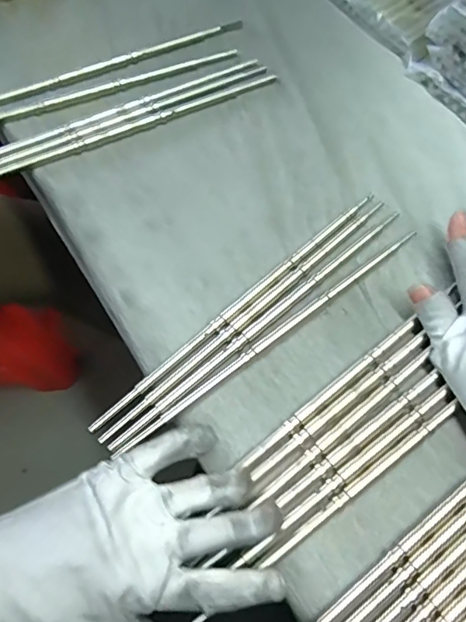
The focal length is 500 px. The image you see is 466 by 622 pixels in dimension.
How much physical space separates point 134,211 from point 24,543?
8.93 inches

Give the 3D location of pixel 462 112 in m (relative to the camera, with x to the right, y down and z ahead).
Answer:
(0.192, -0.166, 0.415)

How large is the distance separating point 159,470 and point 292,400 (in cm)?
9.4

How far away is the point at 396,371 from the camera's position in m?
0.327

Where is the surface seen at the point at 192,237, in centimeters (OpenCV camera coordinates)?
(-3.0, -5.4, 36.8)

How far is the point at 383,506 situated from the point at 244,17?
1.399 ft

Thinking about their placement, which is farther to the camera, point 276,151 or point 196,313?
point 276,151

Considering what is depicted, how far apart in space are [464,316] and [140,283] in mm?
218

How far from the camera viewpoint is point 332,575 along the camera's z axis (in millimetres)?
286

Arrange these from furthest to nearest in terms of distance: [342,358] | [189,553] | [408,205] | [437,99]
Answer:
[437,99] → [408,205] → [342,358] → [189,553]

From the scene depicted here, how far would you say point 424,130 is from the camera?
0.418 m

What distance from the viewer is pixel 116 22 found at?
18.21 inches

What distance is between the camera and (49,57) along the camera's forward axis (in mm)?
449

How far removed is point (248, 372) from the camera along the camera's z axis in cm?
33.0

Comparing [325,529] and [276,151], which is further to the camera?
[276,151]

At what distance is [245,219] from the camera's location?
375mm

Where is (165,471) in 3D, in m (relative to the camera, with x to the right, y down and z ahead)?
(-0.040, 0.093, 0.288)

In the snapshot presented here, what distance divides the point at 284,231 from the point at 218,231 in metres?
0.050

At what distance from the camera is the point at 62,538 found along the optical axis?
258mm

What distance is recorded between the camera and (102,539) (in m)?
0.259

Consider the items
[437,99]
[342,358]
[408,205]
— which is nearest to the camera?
[342,358]

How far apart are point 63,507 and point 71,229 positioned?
200 mm

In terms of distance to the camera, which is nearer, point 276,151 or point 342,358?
point 342,358
